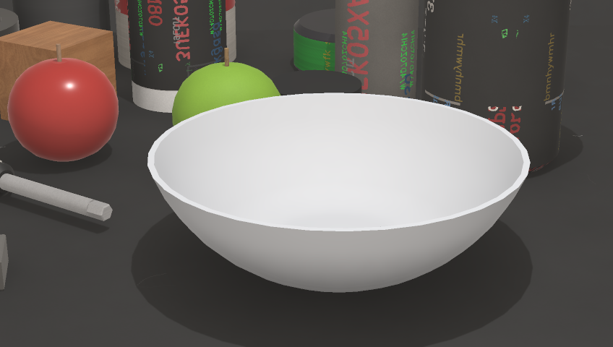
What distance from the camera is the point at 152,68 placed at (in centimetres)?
76.8

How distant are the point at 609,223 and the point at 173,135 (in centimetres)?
22.7

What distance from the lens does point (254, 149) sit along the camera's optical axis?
0.627 m

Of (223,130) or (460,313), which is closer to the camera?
(460,313)

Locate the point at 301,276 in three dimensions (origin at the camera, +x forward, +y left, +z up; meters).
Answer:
(0.510, 0.002, -0.044)

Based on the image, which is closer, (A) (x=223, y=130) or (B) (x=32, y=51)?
(A) (x=223, y=130)

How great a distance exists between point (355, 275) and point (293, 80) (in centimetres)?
24.1

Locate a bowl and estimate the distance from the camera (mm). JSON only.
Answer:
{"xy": [338, 185], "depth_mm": 630}

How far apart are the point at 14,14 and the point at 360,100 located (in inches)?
11.90

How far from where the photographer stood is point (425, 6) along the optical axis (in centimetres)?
66.4

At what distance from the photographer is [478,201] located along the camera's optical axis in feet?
1.902

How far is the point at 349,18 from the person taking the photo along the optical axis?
2.442 feet

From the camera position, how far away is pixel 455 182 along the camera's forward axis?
60.3 cm

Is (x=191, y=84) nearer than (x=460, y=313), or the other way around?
(x=460, y=313)

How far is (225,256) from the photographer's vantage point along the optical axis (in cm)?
53.0

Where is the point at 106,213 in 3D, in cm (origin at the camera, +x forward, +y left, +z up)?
(60.2, 10.1, -2.0)

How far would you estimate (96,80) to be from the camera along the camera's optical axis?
2.221 ft

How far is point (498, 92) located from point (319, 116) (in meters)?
0.098
